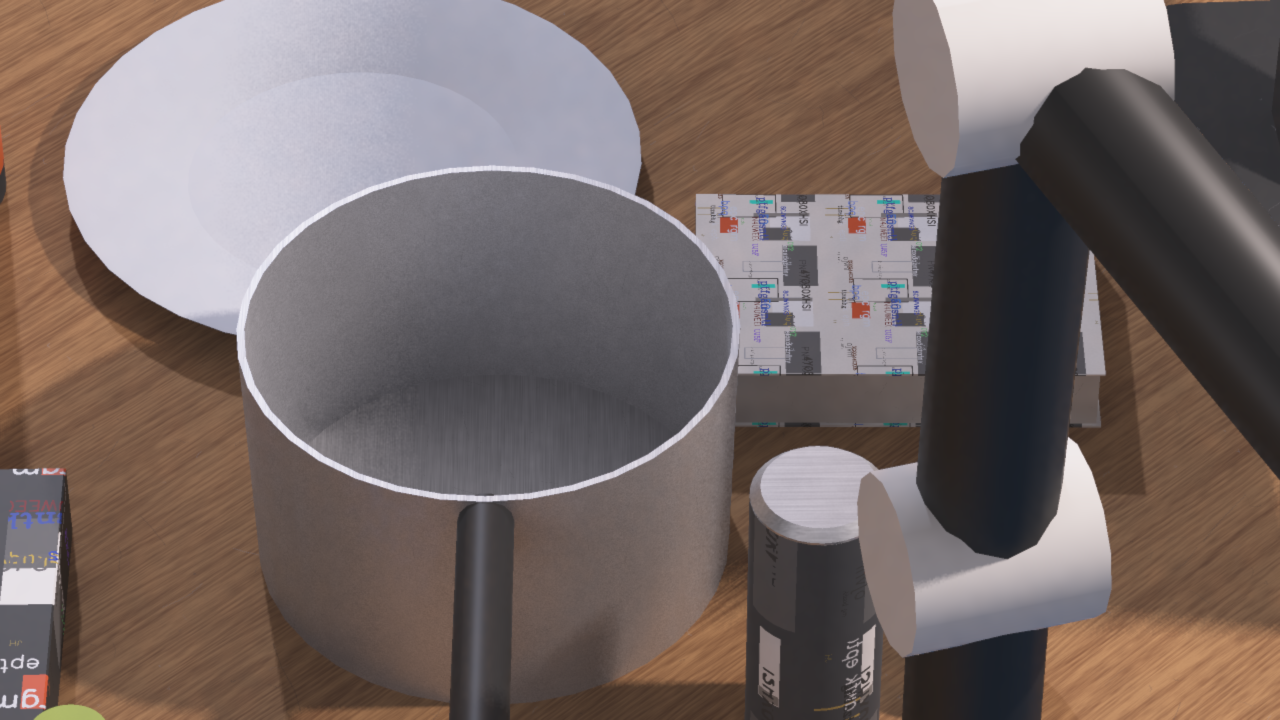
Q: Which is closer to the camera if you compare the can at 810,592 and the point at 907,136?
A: It's the can at 810,592.
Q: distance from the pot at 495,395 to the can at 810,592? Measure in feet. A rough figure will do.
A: 1 foot
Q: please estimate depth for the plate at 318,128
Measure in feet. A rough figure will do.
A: Roughly 7 feet.
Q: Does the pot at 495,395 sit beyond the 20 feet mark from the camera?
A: nope
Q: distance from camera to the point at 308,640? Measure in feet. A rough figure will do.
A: Approximately 7 feet.
